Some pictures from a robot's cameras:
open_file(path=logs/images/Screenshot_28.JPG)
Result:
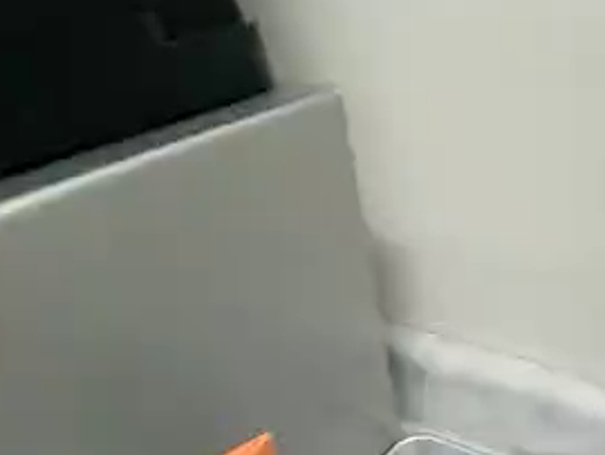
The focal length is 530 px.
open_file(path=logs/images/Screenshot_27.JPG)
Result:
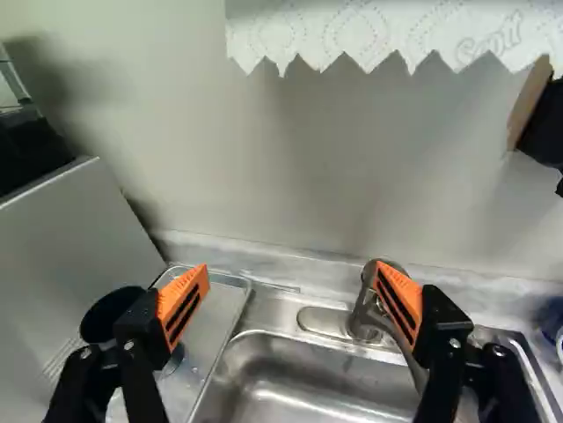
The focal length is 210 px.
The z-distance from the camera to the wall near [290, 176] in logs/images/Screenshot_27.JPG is 37.5 cm.
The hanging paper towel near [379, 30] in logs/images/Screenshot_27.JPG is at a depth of 10.0 cm.
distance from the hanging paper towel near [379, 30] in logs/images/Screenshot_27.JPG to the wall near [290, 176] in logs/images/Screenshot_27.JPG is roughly 27.8 cm
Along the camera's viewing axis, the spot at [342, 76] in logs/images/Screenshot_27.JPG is 26.8 cm out.
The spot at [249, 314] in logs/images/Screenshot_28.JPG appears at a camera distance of 31.4 cm.
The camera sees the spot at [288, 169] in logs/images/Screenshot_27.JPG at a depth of 36.7 cm.
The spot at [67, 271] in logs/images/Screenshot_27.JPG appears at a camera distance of 32.8 cm.
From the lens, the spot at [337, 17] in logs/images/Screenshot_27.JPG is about 10.1 cm away.
